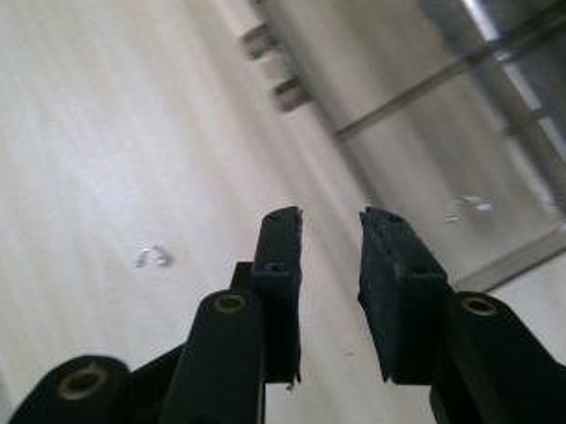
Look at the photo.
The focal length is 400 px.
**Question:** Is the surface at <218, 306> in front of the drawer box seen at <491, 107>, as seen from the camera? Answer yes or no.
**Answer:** yes

